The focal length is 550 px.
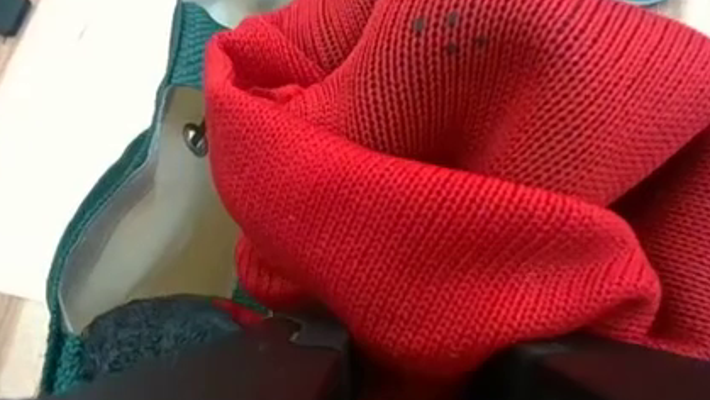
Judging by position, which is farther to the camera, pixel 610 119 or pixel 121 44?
pixel 121 44

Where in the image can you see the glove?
(493,180)

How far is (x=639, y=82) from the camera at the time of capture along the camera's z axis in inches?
2.62

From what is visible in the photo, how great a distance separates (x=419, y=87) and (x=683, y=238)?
43 millimetres

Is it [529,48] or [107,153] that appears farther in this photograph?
[107,153]

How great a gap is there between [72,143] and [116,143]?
0.022 meters

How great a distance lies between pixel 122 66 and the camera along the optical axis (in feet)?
0.969

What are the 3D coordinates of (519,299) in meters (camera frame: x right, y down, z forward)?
(0.020, 0.012, 0.066)

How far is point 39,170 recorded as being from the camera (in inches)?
10.62

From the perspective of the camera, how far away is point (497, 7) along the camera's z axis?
67 mm

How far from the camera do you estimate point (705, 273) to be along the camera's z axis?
7.6 cm

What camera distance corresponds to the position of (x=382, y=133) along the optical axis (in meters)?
0.075

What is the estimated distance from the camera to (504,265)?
66 millimetres

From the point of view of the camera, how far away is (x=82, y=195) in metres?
0.266

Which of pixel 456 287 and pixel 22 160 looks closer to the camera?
pixel 456 287

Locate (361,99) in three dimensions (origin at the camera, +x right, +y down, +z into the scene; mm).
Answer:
(1, -14, 74)

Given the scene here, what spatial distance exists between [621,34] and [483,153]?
2.1cm
